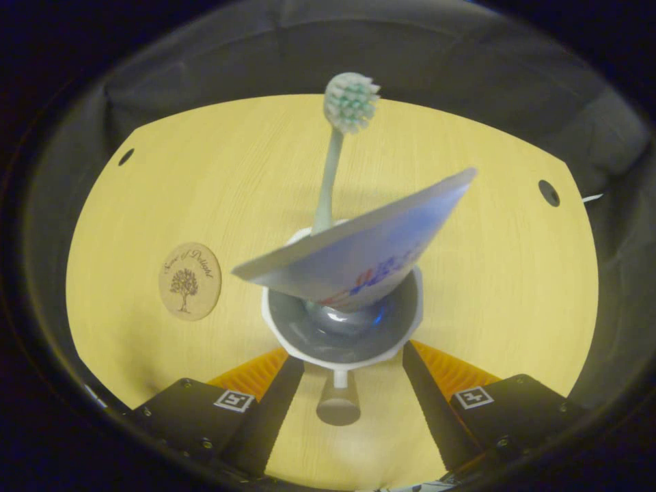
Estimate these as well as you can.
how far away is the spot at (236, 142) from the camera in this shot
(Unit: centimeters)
The depth is 25.9 cm.
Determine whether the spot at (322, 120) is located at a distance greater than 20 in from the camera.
No
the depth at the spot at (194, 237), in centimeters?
The spot at (194, 237) sits about 21.8 cm away.
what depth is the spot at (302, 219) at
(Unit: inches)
It's 8.6 in away.
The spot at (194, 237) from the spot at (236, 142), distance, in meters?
It comes to 0.157 m.
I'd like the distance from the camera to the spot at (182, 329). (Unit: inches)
Roughly 7.4 in from the viewpoint.
